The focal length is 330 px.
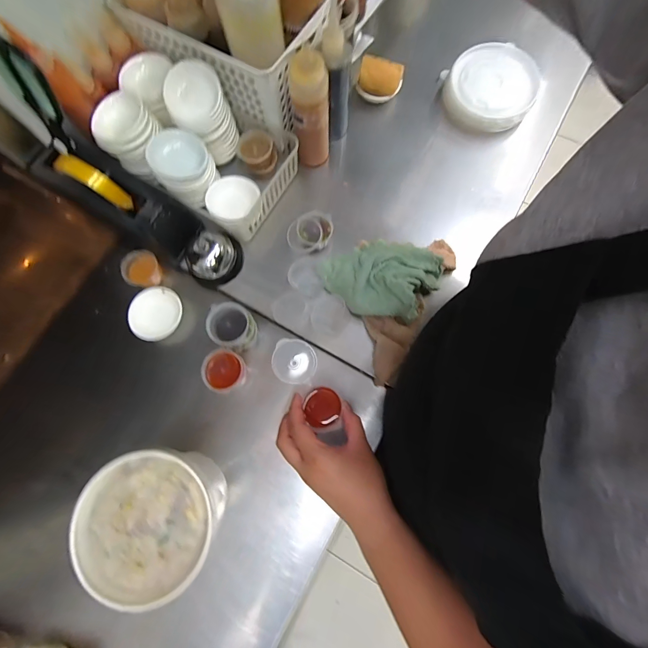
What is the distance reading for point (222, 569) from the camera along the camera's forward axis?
40.3 centimetres

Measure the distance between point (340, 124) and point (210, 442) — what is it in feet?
1.793

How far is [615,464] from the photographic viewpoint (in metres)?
0.140

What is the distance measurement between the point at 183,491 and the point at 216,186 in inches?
15.04

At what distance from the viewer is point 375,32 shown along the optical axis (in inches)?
25.60

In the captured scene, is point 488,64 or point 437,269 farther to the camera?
point 488,64

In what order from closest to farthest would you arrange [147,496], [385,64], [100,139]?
[147,496] < [100,139] < [385,64]

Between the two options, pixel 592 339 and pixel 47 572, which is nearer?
pixel 592 339

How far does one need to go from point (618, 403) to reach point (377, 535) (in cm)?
24.1

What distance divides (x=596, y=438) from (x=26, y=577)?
2.188ft

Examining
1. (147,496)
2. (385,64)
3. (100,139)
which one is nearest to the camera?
(147,496)

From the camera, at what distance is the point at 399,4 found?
0.609 meters

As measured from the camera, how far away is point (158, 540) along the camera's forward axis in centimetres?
32.5

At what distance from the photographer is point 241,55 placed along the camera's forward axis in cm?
39.9

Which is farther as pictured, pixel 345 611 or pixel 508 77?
pixel 345 611

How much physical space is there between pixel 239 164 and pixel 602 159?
43.2 cm

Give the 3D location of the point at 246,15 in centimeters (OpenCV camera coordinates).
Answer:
(-8.5, -33.9, 35.8)

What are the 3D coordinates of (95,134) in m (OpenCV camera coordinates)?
(-0.287, -0.238, 0.411)

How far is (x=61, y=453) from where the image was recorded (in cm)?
44.9

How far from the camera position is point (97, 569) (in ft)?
1.022

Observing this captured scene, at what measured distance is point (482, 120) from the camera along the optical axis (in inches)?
20.18

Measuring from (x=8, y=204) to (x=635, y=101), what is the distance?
2.417ft

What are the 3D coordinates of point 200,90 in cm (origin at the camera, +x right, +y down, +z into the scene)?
(-15.9, -29.9, 41.9)
